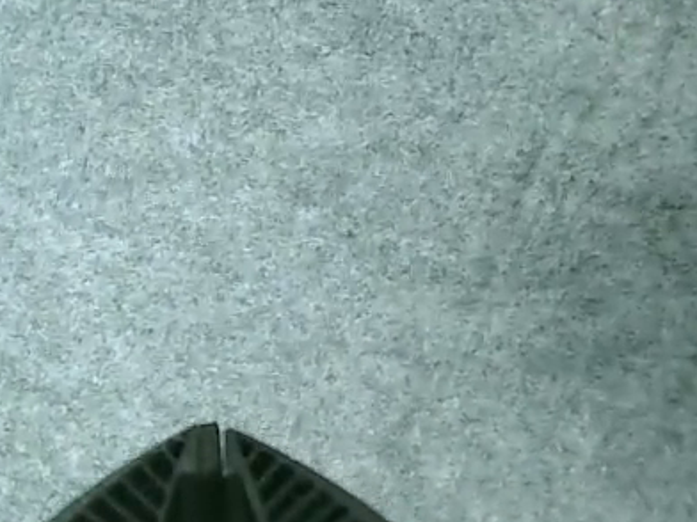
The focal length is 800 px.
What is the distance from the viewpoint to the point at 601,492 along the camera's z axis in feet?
0.825

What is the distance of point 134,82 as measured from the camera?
0.908 feet

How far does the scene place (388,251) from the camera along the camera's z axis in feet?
0.867

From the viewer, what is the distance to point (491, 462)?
0.255m

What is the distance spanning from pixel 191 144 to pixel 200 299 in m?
0.053

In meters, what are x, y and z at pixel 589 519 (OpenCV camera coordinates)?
(0.073, 0.079, 0.251)

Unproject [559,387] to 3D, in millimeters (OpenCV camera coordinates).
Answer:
(65, 40, 256)

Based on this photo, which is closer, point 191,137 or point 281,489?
point 281,489

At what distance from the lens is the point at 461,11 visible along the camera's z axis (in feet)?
0.875

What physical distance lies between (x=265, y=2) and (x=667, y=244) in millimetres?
150

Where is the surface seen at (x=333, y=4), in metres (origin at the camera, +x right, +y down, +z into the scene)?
(-0.005, -0.084, 0.271)

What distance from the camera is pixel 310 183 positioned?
26.8 cm

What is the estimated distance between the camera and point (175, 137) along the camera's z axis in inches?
10.78

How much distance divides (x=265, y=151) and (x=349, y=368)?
7.8cm

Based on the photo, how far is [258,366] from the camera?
0.266 meters

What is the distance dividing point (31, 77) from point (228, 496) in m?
0.213

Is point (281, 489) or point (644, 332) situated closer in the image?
point (281, 489)

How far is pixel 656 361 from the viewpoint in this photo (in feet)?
0.834

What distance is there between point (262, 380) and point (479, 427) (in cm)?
7.2

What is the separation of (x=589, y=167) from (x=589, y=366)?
62mm

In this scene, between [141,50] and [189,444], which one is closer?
[189,444]
